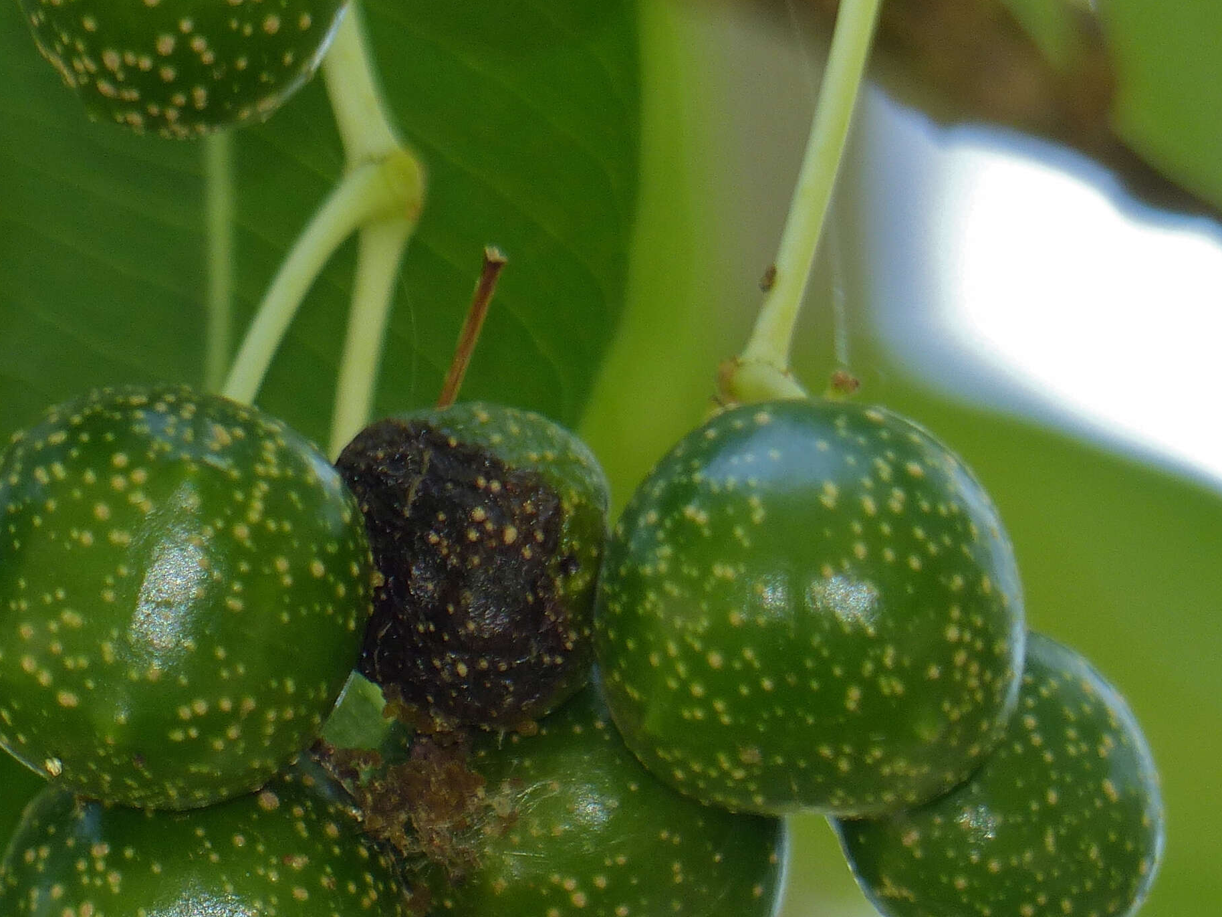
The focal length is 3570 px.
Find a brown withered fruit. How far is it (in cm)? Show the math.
Pixel: (477, 560)
Endpoints: (467, 404), (486, 724)
Span in pixels = sqrt((486 - 467)^2 + (724 - 404)^2) = 321 px
Physical span ≈ 1.1 cm
Depth = focal length * physical span / span in pixels = 3570 * 1.1 / 321 = 12.2 cm
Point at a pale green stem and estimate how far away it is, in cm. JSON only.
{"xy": [831, 99], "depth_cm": 11.8}
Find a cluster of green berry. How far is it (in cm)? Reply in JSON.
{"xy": [477, 796], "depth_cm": 12.4}
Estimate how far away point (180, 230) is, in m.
0.16
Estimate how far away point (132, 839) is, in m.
0.12
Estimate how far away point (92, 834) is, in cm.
12.1
